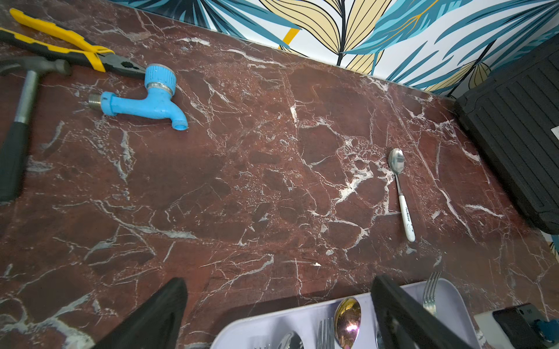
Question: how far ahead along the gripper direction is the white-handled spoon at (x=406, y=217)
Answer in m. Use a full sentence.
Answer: The forward offset of the white-handled spoon at (x=406, y=217) from the gripper's fingertips along the approach axis is 0.213 m.

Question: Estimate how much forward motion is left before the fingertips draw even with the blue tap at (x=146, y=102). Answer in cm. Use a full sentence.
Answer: Along where the gripper points, the separation between its tips and the blue tap at (x=146, y=102) is 20.5 cm.

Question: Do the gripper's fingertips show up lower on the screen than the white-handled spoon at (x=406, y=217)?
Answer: Yes.

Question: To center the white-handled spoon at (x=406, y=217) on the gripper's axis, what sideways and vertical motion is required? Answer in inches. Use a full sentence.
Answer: The in-plane displacement from the gripper axis to the white-handled spoon at (x=406, y=217) amounts to 8.9 in right and 5.2 in down.

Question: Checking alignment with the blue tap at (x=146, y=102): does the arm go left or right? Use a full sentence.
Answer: To line up with the blue tap at (x=146, y=102), the gripper must shift left.

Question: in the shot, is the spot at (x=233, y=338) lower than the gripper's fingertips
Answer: Yes.

